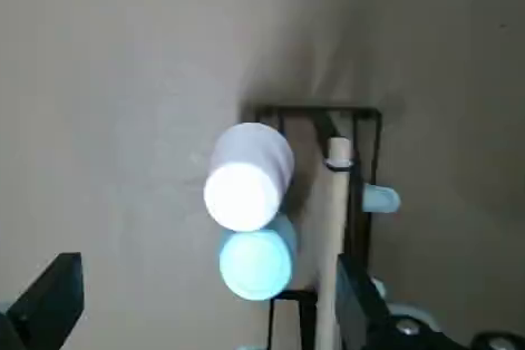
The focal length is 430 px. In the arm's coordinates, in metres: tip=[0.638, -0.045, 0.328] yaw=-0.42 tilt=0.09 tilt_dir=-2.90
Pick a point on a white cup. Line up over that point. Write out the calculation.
White cup: pixel (251, 161)
Spot straight below the gripper: (246, 136)
Error right in the picture ≈ 0.005 m
Error up in the picture ≈ -0.012 m
Picture right, in the arm's axes = (cos(yaw), sin(yaw)) = (cos(-0.42), sin(-0.42)) = (0.913, -0.408)
Picture up, in the arm's axes = (-sin(yaw), cos(yaw)) = (0.408, 0.913)
Move = error right × picture right + error up × picture up = 0.005 × (0.913, -0.408) + (-0.012) × (0.408, 0.913) = (0.000, -0.013) m
New position = tip + move = (0.638, -0.045) + (0.000, -0.013) = (0.638, -0.058) m
Length of the move = √(0.000² + (-0.013)²) = 0.013 m
Lined up before moving (within 0.02 m)? 0.013 < 0.02, so yes
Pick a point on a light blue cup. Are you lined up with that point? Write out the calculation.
Light blue cup: pixel (256, 259)
Spot straight below the gripper: (246, 136)
Error right in the picture ≈ 0.011 m
Error up in the picture ≈ -0.087 m
Picture right, in the arm's axes = (cos(yaw), sin(yaw)) = (cos(-0.42), sin(-0.42)) = (0.913, -0.408)
Picture up, in the arm's axes = (-sin(yaw), cos(yaw)) = (0.408, 0.913)
Move = error right × picture right + error up × picture up = 0.011 × (0.913, -0.408) + (-0.087) × (0.408, 0.913) = (-0.025, -0.084) m
New position = tip + move = (0.638, -0.045) + (-0.025, -0.084) = (0.613, -0.129) m
Length of the move = √((-0.025)² + (-0.084)²) = 0.088 m
Lined up (within 0.02 m)? 0.088 ≥ 0.02, so no
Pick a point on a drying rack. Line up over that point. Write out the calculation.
Drying rack: pixel (273, 114)
Spot straight below the gripper: (246, 136)
Error right in the picture ≈ 0.022 m
Error up in the picture ≈ -0.002 m
Picture right, in the arm's axes = (cos(yaw), sin(yaw)) = (cos(-0.42), sin(-0.42)) = (0.913, -0.408)
Picture up, in the arm's axes = (-sin(yaw), cos(yaw)) = (0.408, 0.913)
Move = error right × picture right + error up × picture up = 0.022 × (0.913, -0.408) + (-0.002) × (0.408, 0.913) = (0.019, -0.011) m
New position = tip + move = (0.638, -0.045) + (0.019, -0.011) = (0.657, -0.056) m
Length of the move = √(0.019² + (-0.011)²) = 0.022 m
Lined up before moving (within 0.02 m)? 0.022 ≥ 0.02, so no
